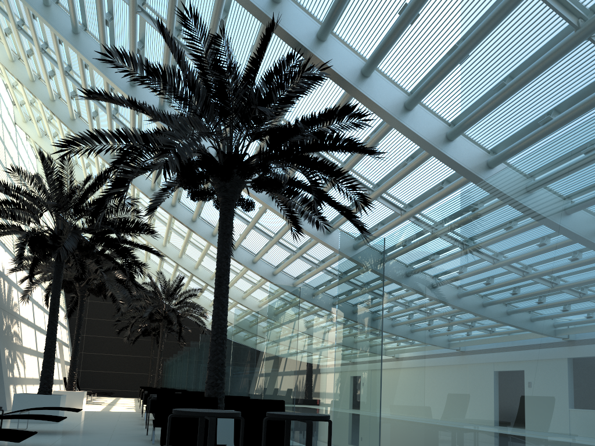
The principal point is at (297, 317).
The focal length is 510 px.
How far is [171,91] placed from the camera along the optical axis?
7.72 meters

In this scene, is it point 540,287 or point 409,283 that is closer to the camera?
point 540,287

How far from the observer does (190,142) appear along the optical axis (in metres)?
6.69

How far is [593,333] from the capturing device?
9.11ft

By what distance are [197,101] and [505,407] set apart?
6184 millimetres

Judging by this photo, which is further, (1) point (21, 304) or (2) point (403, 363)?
(1) point (21, 304)

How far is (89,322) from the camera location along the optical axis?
35866mm

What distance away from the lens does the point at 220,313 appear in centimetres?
805

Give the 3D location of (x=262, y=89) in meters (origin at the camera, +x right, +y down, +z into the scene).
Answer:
(-0.59, -3.86, 8.57)

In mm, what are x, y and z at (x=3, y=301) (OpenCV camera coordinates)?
(-9786, -518, 16877)

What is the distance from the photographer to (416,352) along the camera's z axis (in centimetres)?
450

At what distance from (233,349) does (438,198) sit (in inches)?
216

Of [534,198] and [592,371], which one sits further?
[534,198]

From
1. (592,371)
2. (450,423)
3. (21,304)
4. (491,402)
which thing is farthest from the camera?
(21,304)

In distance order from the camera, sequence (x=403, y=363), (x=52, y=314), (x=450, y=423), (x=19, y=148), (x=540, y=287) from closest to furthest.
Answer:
(x=540, y=287) → (x=450, y=423) → (x=403, y=363) → (x=52, y=314) → (x=19, y=148)

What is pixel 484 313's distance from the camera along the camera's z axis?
3672 millimetres

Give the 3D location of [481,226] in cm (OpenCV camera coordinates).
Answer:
(138, -68, 379)

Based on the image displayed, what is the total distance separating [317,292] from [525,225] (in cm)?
404

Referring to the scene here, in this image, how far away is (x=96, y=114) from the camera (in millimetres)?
18040

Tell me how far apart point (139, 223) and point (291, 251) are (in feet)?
18.9

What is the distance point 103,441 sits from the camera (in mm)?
8663

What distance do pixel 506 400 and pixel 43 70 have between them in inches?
752

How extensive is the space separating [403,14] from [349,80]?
4.91ft
